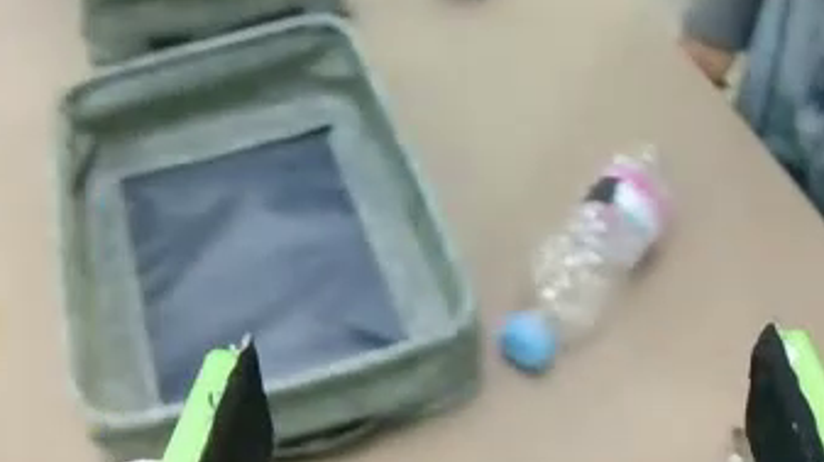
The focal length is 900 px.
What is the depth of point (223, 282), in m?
0.57
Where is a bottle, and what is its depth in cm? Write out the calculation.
Pixel: (619, 216)
Opposite edges: (552, 235), (619, 284)
Apparent size = √((619 - 552)² + (284 - 235)²) = 83 px
Actual size ≈ 5.2 cm
Distance from the camera = focal length × actual size / apparent size = 900 × 5.2 / 83 = 56.4 cm
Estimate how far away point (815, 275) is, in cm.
56.0
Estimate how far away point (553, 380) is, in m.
0.51
